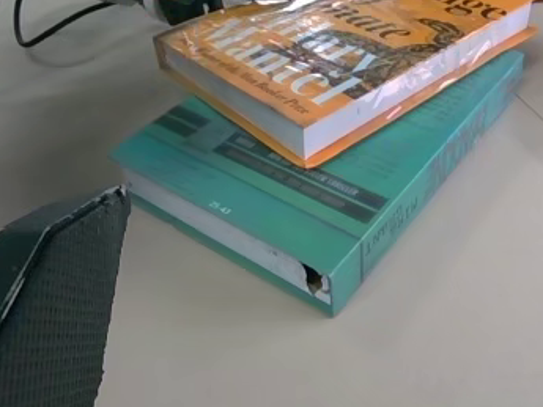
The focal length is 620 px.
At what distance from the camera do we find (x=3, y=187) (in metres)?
0.423

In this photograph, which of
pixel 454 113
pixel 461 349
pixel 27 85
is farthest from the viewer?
pixel 27 85

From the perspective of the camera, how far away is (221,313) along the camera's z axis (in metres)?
0.330

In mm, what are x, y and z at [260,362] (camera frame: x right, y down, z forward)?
(-5, 75, 307)

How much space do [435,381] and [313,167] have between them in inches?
5.29

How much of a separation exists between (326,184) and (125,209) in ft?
0.833

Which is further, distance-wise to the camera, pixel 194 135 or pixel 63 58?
pixel 63 58

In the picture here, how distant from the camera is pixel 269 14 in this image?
44.2 centimetres

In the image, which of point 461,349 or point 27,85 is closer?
point 461,349

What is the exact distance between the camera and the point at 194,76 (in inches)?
15.94

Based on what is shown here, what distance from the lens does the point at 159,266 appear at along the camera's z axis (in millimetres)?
359

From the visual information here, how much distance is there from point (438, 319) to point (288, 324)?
0.243 feet

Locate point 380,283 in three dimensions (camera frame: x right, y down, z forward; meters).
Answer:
(0.057, 0.042, 0.332)

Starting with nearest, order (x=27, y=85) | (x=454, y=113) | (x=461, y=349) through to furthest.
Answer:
(x=461, y=349) → (x=454, y=113) → (x=27, y=85)

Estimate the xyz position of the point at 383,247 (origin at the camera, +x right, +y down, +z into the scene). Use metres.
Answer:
(0.060, 0.023, 0.340)

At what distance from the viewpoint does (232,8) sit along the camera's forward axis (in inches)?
17.78

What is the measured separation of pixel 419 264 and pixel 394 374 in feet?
0.223

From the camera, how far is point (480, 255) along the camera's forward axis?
0.339m

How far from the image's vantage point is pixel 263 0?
46.0cm

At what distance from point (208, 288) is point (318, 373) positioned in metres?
0.079

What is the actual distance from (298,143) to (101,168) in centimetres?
15.5

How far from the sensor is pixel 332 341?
31.1cm
